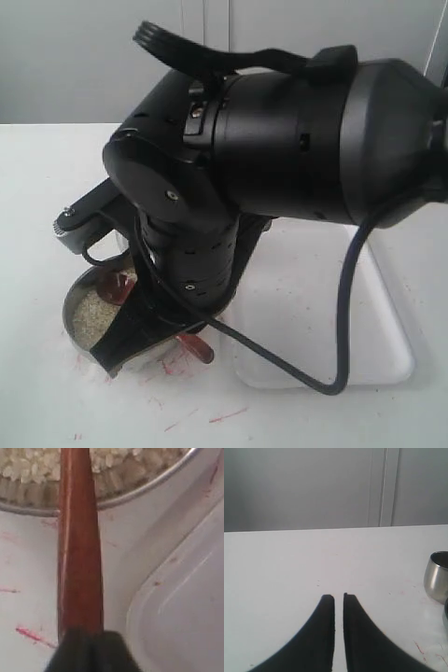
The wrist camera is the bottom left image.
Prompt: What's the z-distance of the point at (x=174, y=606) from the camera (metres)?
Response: 0.256

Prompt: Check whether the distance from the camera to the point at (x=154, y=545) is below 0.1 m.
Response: No.

